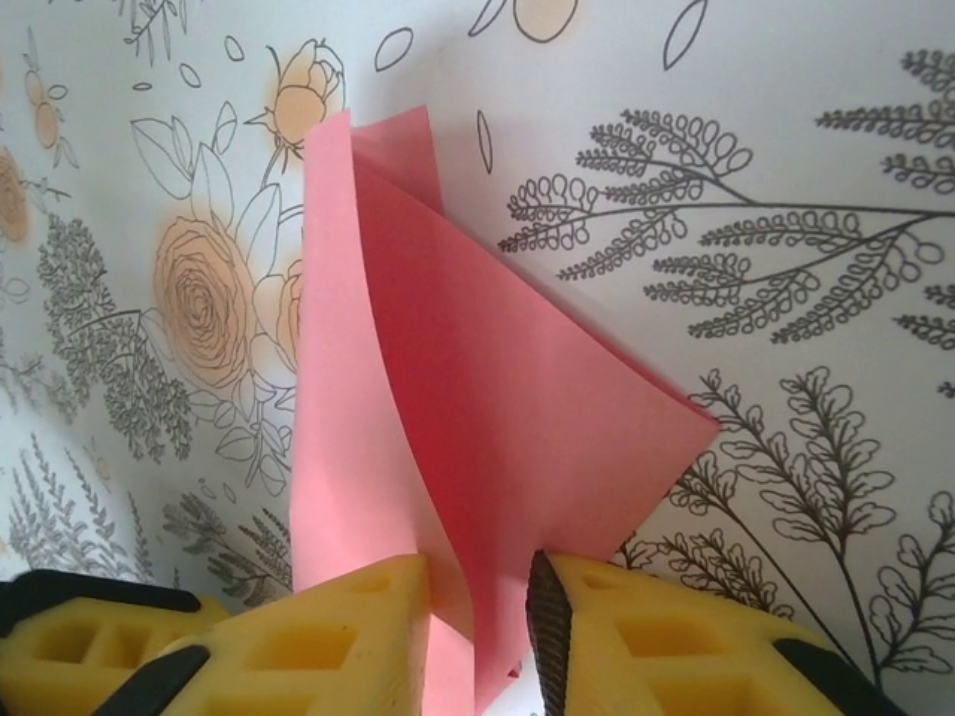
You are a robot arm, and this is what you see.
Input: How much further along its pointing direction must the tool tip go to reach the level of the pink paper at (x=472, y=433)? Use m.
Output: 0.007
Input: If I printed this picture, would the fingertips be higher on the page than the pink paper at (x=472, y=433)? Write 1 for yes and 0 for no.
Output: 0
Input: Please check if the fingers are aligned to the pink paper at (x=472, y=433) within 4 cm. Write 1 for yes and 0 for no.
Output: 1
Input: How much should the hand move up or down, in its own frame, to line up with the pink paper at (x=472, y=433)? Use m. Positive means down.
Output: -0.023
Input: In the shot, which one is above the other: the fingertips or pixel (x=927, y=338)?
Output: pixel (x=927, y=338)
